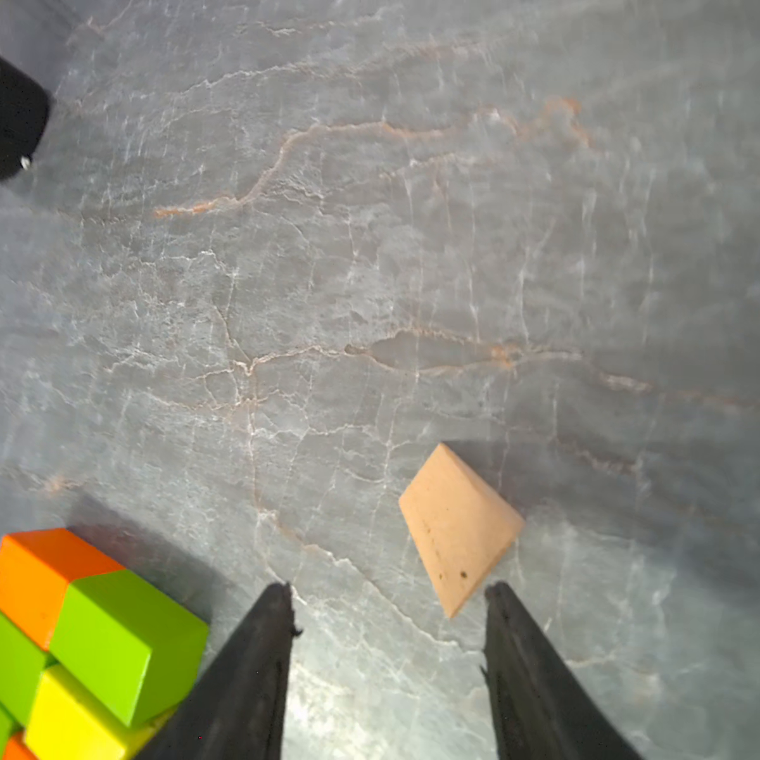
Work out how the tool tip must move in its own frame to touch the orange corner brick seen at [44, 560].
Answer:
Left: 6.6 inches, down: 3.3 inches, forward: 3.4 inches
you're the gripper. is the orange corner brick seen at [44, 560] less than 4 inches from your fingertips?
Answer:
No
